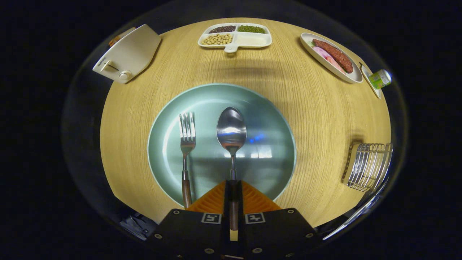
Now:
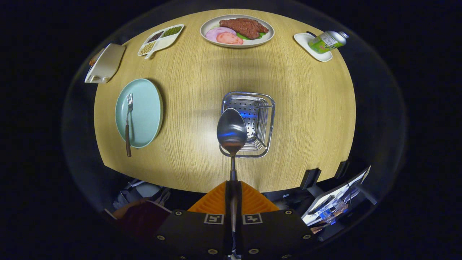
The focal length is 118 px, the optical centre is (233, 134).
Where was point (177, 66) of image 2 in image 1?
[294, 84]
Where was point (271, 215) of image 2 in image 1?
on the gripper
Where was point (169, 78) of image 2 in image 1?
[286, 99]
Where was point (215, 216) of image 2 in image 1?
on the gripper
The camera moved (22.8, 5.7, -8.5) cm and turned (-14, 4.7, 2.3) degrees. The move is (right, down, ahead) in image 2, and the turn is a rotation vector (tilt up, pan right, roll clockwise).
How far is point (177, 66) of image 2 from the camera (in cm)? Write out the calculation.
In image 1: (294, 84)
Lens distortion: too large to triangulate
Depth ≈ 22.9 cm
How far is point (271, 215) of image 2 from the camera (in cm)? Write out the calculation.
In image 1: it moves with the camera, so can't triangulate
Depth ≈ 6.0 cm
